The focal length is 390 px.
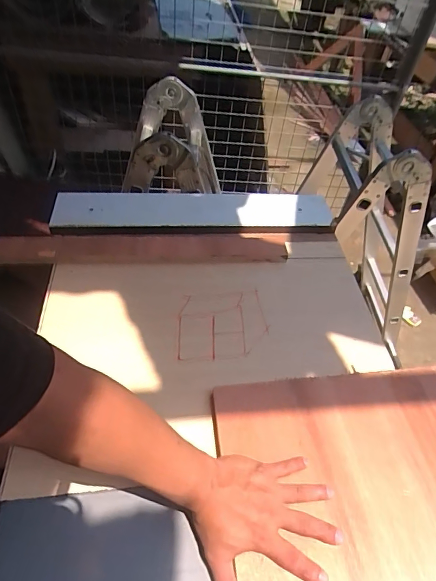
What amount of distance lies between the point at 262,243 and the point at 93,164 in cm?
144.5

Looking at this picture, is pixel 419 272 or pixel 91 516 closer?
pixel 91 516

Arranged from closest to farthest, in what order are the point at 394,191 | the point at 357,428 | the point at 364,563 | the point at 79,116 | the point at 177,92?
the point at 364,563 < the point at 357,428 < the point at 177,92 < the point at 79,116 < the point at 394,191

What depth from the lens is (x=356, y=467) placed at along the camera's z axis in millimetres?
511

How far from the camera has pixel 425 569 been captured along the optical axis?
0.435 m

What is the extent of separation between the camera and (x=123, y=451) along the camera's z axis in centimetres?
36.4

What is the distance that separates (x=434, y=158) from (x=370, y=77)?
2.747ft

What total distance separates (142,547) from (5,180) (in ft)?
6.923

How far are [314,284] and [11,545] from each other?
59.8 cm

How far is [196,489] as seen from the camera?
1.407 ft

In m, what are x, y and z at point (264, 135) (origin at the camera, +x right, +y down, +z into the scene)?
(0.208, -0.688, 1.741)

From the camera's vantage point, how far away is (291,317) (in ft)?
2.295

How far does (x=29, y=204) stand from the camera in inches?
85.56

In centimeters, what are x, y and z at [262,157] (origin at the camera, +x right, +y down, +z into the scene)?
(20.7, -60.9, 179.3)

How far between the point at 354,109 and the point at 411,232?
500 millimetres

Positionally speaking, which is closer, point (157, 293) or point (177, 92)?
point (157, 293)

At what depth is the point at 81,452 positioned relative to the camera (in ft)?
1.121

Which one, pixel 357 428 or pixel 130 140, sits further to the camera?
pixel 130 140

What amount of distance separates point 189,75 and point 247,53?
486 mm

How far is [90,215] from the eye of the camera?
32.99 inches

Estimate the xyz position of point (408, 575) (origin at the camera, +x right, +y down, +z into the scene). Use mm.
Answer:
(213, 318, 431)

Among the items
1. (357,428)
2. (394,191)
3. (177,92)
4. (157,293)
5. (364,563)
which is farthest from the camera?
(394,191)

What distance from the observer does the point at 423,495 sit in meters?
0.490
